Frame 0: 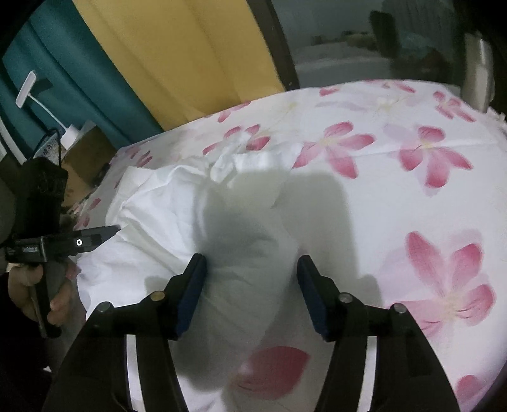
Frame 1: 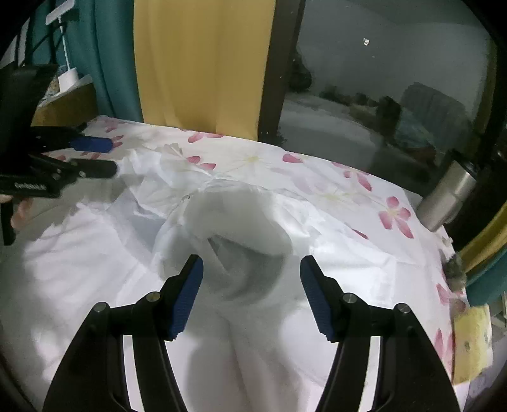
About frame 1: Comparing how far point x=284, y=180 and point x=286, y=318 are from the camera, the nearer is point x=286, y=318.
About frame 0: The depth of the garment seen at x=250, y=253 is 5.3 in.
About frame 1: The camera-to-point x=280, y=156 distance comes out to 13.7 in.
